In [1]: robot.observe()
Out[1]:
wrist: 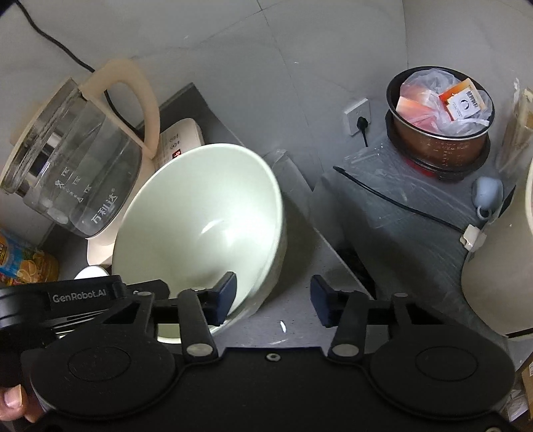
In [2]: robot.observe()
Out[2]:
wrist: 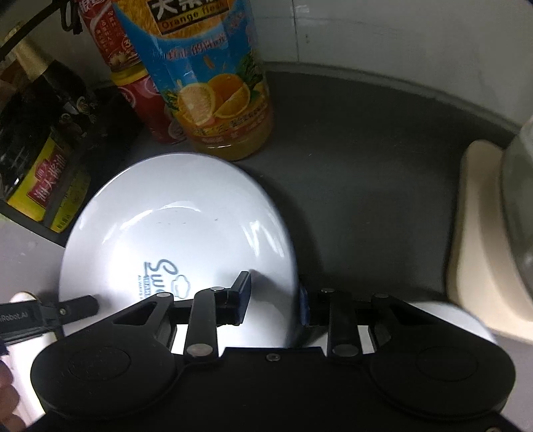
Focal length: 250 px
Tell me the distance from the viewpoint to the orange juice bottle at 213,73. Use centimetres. Approx. 12.2 centimetres.
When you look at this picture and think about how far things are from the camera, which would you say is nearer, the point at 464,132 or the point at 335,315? The point at 335,315.
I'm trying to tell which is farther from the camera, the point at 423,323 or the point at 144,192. The point at 144,192.
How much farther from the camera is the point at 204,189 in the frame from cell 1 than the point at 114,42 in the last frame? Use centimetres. 9.0 centimetres.
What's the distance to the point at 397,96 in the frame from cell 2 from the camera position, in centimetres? Approx. 19.4 centimetres.
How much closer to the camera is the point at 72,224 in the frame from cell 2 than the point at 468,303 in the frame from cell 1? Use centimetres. 12.4 centimetres.
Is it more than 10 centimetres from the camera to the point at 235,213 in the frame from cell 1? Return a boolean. True
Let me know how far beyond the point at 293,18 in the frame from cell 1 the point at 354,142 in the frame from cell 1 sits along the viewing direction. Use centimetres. Approx. 32.3 centimetres.
